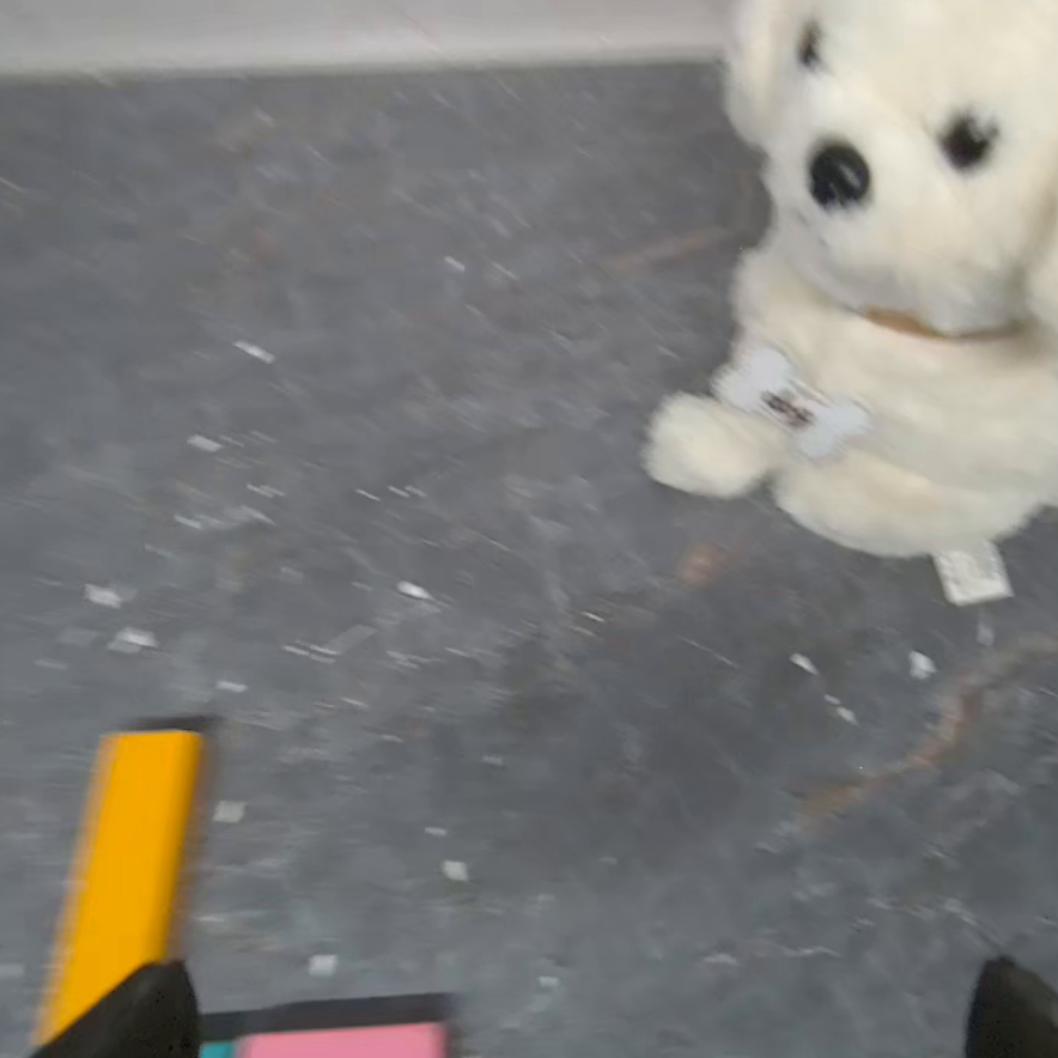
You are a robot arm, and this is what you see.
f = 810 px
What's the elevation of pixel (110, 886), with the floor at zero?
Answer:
0.6 in.
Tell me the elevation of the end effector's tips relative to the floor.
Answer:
7.8 in.
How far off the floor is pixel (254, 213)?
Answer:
0.0 in.
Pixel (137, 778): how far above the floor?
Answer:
0.6 in.
